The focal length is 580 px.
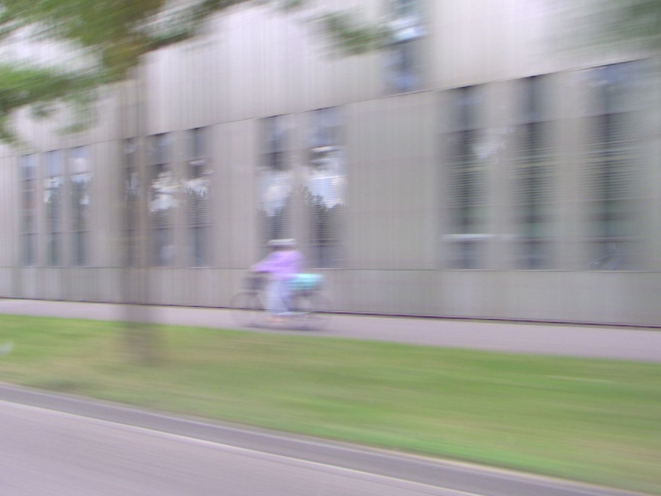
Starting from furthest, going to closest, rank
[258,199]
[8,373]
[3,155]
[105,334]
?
[3,155] → [258,199] → [105,334] → [8,373]

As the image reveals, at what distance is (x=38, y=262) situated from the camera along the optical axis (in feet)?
61.9

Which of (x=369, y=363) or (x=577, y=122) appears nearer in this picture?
(x=369, y=363)

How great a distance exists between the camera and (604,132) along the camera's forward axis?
444 inches

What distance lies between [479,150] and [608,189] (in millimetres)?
2555

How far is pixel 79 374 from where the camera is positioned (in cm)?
680

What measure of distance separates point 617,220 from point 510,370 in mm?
5345

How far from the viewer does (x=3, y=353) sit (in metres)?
8.37

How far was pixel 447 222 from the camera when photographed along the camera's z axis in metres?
12.5

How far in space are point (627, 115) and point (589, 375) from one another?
5.79m

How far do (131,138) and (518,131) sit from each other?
25.8 feet

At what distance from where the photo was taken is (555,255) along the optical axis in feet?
37.6

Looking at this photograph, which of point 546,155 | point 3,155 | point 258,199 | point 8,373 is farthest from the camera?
point 3,155

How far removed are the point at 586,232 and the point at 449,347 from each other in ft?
13.4

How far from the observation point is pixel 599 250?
11.1m

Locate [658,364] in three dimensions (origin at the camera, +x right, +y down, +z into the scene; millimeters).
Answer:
(4276, 1466, 7816)

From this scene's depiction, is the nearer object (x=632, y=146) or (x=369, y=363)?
(x=369, y=363)

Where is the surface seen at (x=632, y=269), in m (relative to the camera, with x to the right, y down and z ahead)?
(5.40, 0.38, 10.75)

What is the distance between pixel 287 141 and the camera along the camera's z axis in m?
14.4

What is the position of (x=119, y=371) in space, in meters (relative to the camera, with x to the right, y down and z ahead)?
(-2.54, 1.43, 6.81)

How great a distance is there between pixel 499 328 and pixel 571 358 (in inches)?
120

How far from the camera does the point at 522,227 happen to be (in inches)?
470

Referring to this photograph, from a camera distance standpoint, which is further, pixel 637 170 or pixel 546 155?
pixel 546 155
